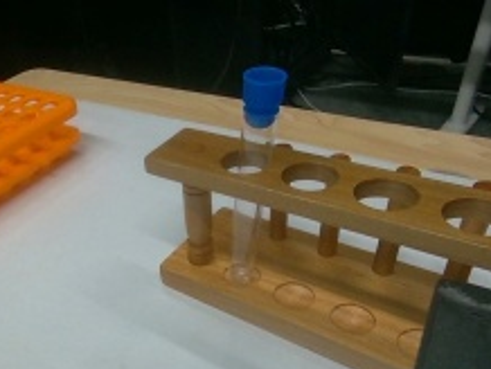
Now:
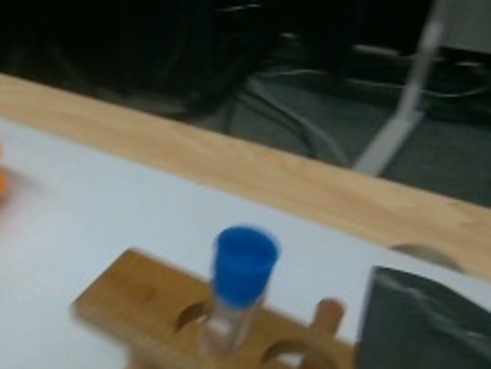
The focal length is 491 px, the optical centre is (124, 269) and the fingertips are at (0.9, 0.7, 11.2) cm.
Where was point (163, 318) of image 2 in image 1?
[210, 159]
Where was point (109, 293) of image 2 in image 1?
[172, 150]
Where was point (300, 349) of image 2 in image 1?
[312, 172]
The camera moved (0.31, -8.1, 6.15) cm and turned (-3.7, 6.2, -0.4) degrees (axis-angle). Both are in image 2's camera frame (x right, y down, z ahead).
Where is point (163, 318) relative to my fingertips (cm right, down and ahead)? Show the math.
Match in image 1: (210, 159)
Lens distortion: small
Without the rotation = (210, 159) rotated by (3.7, -6.2, 0.4) degrees = (158, 127)
Parallax in y = 127 - 318 = -191 px
Pixels from centre = 127 - 269 = -142 px
Depth = (focal length * move down - pixels from centre * move ahead) / parallax = (491 * (-8.1) - (-142) * 6.15) / (-191) = (-3977.1 - (-873.3)) / (-191) = -3103.8 / (-191) = 16.3 cm
Right of the camera = (x - centre x) * depth / focal length = (163 - 124) * 16.3 / 491 = 1.3 cm
Down from the camera = (y - centre y) * depth / focal length = (318 - 269) * 16.3 / 491 = 1.6 cm
From the fingertips = (right, down, depth) - fingertips = (1.3, 1.6, 16.3) - (0.9, 0.7, 11.2) = (0.4, 0.9, 5.1) cm
Would the fingertips close on that exact spot? no
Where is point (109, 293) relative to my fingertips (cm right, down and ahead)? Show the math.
Match in image 1: (172, 150)
Lens distortion: small
Without the rotation = (172, 150) rotated by (3.7, -6.2, 0.4) degrees = (120, 117)
Parallax in y = 117 - 293 = -176 px
Pixels from centre = 117 - 269 = -152 px
Depth = (focal length * move down - pixels from centre * move ahead) / parallax = (491 * (-8.1) - (-152) * 6.15) / (-176) = (-3977.1 - (-934.8)) / (-176) = -3042.3 / (-176) = 17.3 cm
Right of the camera = (x - centre x) * depth / focal length = (109 - 124) * 17.3 / 491 = -0.5 cm
Down from the camera = (y - centre y) * depth / focal length = (293 - 269) * 17.3 / 491 = 0.8 cm
From the fingertips = (right, down, depth) - fingertips = (-0.5, 0.8, 17.3) - (0.9, 0.7, 11.2) = (-1.4, 0.1, 6.1) cm
Would the fingertips close on that exact spot? no
